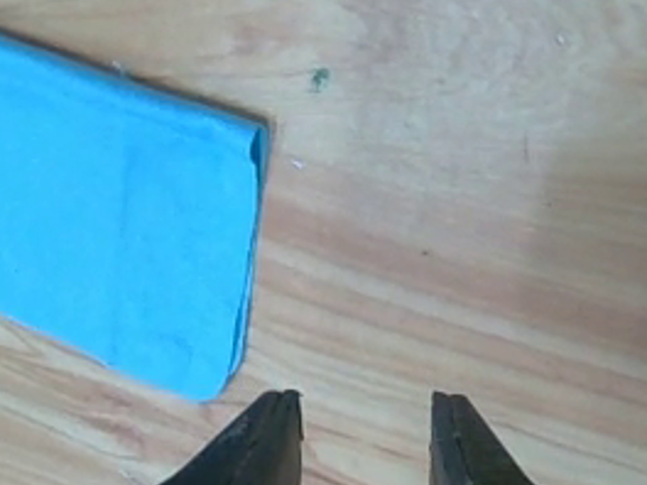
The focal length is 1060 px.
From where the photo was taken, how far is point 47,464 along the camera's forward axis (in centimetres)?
26.9

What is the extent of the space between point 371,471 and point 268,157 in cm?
7.0

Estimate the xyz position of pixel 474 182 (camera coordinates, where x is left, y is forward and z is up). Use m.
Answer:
(-0.027, 0.188, 0.011)

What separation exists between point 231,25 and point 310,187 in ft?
0.109

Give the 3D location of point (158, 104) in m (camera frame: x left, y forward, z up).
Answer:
(0.032, 0.209, 0.027)

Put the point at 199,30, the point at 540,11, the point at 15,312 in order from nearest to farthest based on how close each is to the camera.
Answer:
the point at 540,11 < the point at 199,30 < the point at 15,312

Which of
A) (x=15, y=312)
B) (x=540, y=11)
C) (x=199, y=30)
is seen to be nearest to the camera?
(x=540, y=11)

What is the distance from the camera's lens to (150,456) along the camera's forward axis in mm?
251

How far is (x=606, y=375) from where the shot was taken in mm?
189

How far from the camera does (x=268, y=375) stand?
0.740 ft

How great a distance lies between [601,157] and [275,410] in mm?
75

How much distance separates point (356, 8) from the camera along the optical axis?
186 millimetres

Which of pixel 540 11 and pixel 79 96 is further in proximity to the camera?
pixel 79 96

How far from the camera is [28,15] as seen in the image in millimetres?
220

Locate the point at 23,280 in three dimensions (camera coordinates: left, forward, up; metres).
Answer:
(0.068, 0.246, -0.009)

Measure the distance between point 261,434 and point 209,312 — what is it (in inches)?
4.07

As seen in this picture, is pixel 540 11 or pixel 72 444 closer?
pixel 540 11

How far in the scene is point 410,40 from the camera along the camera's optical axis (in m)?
0.184

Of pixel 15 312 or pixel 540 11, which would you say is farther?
pixel 15 312

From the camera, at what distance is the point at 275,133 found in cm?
20.3

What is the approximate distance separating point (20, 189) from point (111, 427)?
0.197 ft

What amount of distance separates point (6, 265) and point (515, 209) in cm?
12.3

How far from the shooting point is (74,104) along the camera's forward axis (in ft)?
0.720
